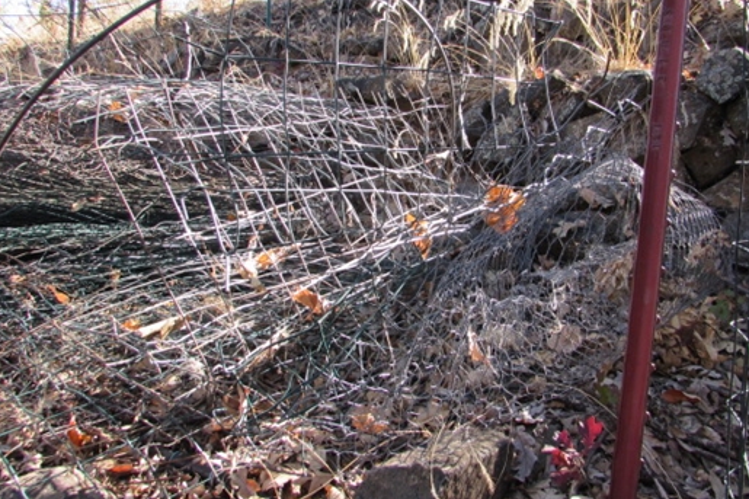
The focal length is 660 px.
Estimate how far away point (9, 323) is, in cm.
144.4
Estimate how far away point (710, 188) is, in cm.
175.7
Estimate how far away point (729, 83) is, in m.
1.763
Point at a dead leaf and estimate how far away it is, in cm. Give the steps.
Position in the image: (160, 328)
Opposite edges: (138, 335), (185, 322)
Span in pixels = √((185 − 138)² + (335 − 322)²) = 49 px
True span ≈ 10.0 cm
Depth = focal length × true span / span in pixels = 660 × 10.0 / 49 = 134.7 cm
